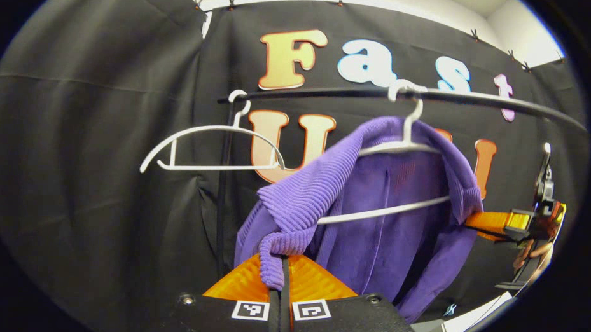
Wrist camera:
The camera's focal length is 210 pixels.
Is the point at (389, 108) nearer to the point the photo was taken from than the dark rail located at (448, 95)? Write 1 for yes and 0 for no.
0
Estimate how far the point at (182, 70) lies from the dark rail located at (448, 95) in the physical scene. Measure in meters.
About 0.880m apart.
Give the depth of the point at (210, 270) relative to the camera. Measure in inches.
Maybe 32.7in.
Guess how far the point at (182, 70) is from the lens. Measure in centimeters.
The point at (182, 70) sits about 65.7cm away.
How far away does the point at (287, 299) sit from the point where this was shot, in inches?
Around 2.9in.
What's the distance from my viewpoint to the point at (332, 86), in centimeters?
Roughly 66.2cm.
